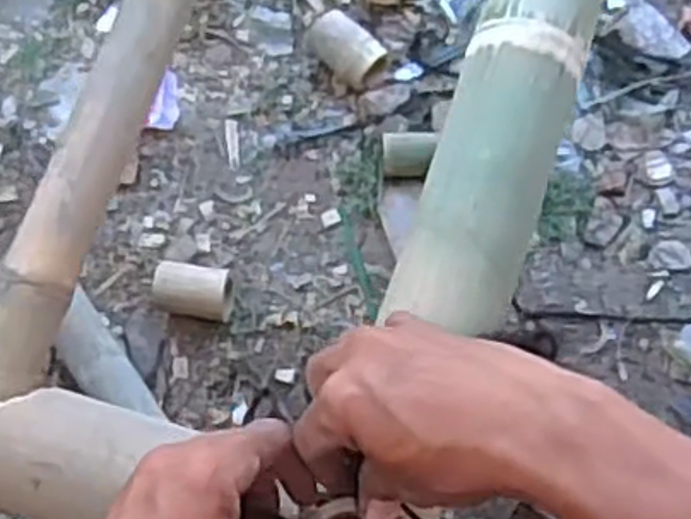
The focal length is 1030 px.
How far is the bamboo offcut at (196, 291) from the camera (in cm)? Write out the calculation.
Edges: (151, 283), (231, 298)
Actual span ≈ 10.7 cm
Span in pixels = √((231 - 151)² + (298 - 283)²) = 81 px
Distance from the camera = focal length × actual span / span in pixels = 1030 × 10.7 / 81 = 136.1 cm
